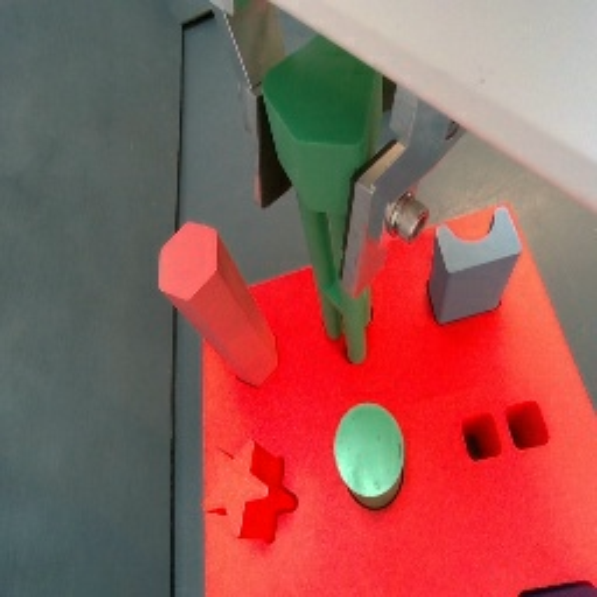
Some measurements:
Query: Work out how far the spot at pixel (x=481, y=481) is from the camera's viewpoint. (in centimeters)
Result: Somewhere near 19.9 cm.
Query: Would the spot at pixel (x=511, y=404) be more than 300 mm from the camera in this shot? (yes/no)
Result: No.
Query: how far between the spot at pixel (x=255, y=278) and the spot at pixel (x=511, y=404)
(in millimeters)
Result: It comes to 217 mm.
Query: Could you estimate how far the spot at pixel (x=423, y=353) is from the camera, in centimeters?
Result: I'd estimate 23.1 cm.
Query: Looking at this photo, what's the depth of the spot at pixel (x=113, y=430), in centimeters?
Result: Close to 27.7 cm.
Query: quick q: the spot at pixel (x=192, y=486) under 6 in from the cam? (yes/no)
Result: No.
